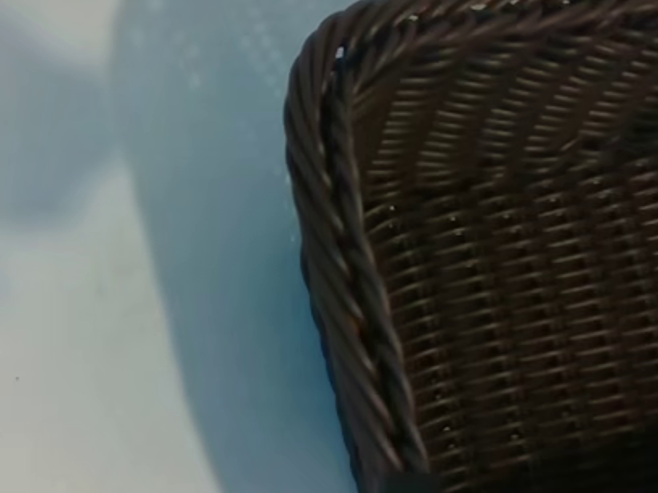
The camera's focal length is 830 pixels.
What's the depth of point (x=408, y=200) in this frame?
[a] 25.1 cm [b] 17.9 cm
a
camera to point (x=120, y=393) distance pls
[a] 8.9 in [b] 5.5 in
a
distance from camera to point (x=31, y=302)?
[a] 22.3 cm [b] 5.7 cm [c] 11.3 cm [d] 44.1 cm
a
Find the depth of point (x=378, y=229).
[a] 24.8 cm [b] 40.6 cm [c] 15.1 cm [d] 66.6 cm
a
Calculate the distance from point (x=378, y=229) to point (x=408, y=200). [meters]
0.013 m.
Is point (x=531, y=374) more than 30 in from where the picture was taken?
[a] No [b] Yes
a
